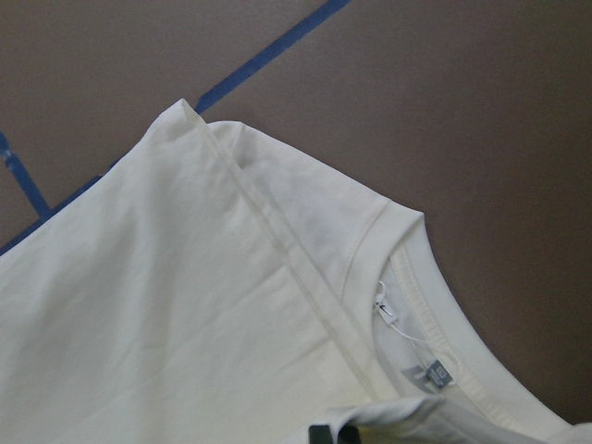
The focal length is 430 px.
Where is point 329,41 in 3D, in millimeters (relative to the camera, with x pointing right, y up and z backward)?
(22, 121, -289)

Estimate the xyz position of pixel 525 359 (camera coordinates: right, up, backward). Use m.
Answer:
(0.137, -0.083, -0.255)

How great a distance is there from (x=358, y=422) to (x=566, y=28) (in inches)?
10.74

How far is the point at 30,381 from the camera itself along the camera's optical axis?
290 millimetres

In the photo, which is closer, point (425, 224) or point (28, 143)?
point (425, 224)

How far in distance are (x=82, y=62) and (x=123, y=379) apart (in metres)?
0.23

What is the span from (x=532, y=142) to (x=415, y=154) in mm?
72

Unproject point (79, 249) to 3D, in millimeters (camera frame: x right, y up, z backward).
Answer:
(-150, -20, -293)

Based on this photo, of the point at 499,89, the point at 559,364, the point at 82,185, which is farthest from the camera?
the point at 82,185

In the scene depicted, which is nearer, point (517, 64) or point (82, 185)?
point (517, 64)

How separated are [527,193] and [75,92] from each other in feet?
1.04

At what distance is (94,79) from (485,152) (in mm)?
274

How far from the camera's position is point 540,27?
0.27 meters

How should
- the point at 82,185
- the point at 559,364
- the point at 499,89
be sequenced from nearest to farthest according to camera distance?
the point at 559,364
the point at 499,89
the point at 82,185

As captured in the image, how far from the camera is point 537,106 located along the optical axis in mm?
269

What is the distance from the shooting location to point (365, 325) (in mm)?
265

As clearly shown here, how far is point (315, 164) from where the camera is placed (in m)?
0.28

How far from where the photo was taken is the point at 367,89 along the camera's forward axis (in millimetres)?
282

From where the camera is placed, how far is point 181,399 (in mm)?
277

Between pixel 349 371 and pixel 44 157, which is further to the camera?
pixel 44 157

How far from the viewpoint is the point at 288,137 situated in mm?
283

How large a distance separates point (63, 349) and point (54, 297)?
0.04m

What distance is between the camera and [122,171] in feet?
0.96
